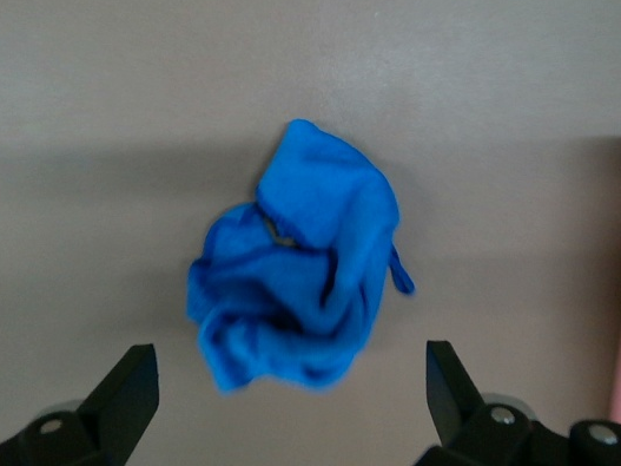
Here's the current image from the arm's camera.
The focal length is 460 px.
measured depth of the cloth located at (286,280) = 9.5 inches
the cloth lateral position vs fingertips = left 0.3 inches
